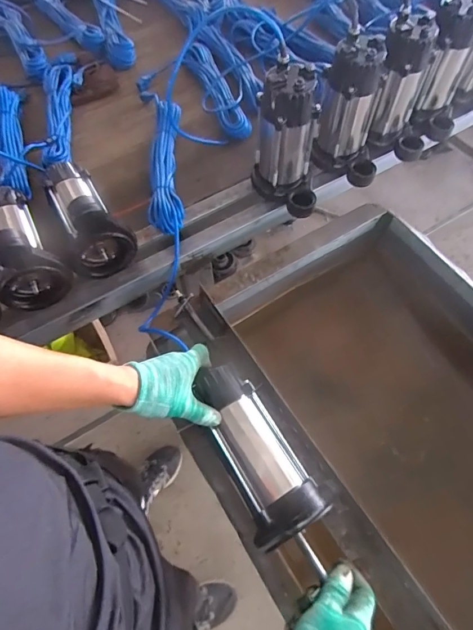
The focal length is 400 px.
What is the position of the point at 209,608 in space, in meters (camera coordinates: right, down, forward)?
(-0.075, 0.810, 1.110)

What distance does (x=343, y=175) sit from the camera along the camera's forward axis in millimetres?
865

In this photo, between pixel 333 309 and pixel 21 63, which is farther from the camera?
pixel 21 63

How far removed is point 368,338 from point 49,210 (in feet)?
2.445

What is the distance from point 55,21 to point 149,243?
0.862m

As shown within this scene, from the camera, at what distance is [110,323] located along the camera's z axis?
1.575 metres

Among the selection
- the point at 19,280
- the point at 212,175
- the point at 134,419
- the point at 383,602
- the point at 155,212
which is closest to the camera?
the point at 383,602

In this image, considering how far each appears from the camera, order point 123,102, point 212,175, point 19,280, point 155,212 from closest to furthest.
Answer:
point 19,280 → point 155,212 → point 212,175 → point 123,102

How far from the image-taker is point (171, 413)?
19.55 inches

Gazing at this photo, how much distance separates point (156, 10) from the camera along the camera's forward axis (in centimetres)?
119.3

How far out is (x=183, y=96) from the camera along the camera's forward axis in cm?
100.7

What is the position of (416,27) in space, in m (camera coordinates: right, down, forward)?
(0.319, -0.510, 0.712)

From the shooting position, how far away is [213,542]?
4.019 ft

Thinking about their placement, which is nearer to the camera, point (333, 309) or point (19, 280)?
point (19, 280)

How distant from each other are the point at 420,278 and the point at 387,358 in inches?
6.74

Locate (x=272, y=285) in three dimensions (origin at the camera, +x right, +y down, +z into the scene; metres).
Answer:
(0.071, -0.058, 0.791)

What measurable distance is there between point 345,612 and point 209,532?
91.6cm

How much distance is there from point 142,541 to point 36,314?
1.496 feet

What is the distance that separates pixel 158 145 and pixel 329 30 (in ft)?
2.091

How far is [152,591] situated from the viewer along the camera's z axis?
407mm

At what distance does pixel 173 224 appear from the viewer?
2.539ft

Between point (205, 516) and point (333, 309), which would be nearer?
point (333, 309)

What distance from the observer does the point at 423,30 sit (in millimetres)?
703
